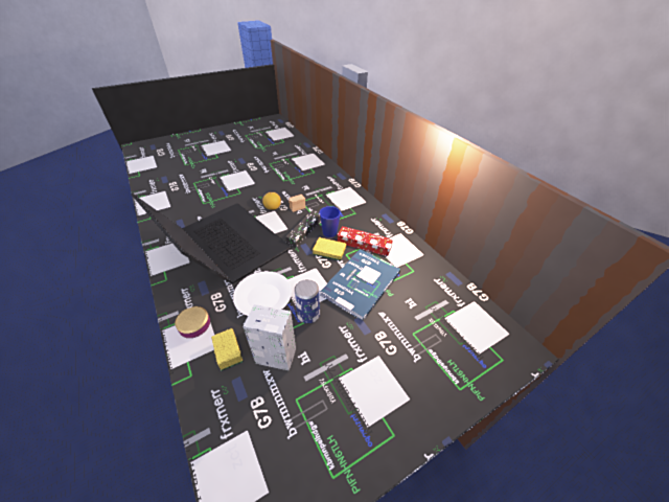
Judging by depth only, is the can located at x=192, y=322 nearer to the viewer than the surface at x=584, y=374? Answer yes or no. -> Yes
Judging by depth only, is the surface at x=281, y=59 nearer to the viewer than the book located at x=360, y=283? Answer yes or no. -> No
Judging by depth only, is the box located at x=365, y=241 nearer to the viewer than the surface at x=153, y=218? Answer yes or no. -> No
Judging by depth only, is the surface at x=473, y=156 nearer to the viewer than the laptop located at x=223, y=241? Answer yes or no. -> Yes
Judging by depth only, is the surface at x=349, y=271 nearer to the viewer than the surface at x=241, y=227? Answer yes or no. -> Yes
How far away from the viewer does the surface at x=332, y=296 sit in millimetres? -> 944 mm
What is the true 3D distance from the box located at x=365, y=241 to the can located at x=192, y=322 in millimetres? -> 589 mm
